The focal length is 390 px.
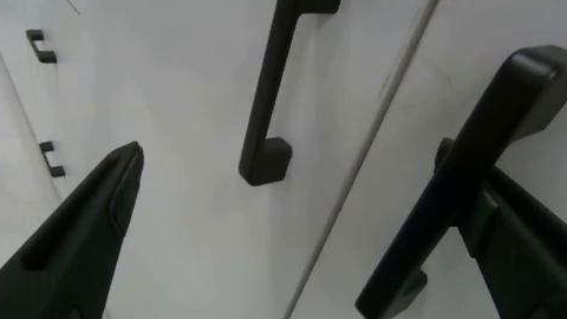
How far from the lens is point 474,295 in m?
0.122

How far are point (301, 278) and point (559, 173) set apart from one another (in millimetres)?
115

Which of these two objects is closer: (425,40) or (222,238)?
(425,40)

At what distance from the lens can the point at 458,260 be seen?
4.82 inches

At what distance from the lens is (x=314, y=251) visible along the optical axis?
170 mm

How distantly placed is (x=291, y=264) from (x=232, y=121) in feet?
0.266

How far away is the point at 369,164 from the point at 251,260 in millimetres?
107

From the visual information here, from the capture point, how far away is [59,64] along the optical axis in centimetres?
56.1

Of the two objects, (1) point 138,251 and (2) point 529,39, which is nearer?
(2) point 529,39

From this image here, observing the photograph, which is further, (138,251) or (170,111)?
(138,251)

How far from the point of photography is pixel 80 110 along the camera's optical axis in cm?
50.9

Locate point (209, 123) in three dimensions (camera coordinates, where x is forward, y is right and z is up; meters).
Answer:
(0.229, -0.044, 0.021)

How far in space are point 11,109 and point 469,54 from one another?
4.227 feet

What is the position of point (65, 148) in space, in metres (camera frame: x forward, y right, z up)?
(0.637, -0.372, 0.019)

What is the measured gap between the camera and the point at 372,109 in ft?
0.432

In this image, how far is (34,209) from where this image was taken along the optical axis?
82.1 centimetres

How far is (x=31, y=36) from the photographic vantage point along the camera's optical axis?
615 millimetres
